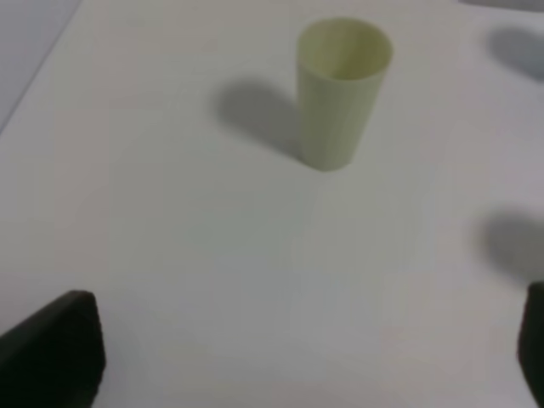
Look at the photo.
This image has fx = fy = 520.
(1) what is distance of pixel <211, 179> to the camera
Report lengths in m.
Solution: Estimated at 0.416 m.
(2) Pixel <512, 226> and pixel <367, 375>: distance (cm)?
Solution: I'd say 17.1 cm.
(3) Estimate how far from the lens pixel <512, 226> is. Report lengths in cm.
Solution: The depth is 39.7 cm.
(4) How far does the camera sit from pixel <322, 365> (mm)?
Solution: Somewhere near 319 mm.
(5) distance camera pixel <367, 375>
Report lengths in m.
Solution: Depth: 0.317 m.
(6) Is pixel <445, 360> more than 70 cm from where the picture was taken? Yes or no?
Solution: No.
